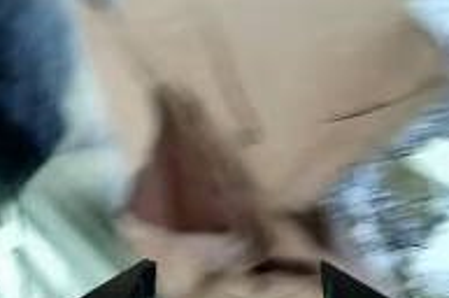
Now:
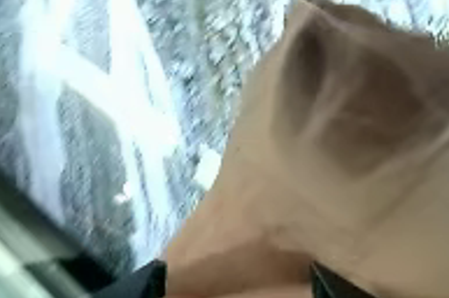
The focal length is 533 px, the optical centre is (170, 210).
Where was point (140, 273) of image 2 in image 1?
on the gripper
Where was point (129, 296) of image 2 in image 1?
on the gripper
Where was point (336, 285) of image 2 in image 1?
on the gripper
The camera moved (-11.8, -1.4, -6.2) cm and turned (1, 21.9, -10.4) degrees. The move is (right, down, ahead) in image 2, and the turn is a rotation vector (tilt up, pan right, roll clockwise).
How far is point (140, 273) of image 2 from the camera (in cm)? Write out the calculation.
Match in image 1: it moves with the camera, so can't triangulate
Depth by eye ≈ 15.4 cm
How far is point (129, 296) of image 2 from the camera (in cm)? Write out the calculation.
Match in image 1: it moves with the camera, so can't triangulate
Depth by eye ≈ 13.7 cm
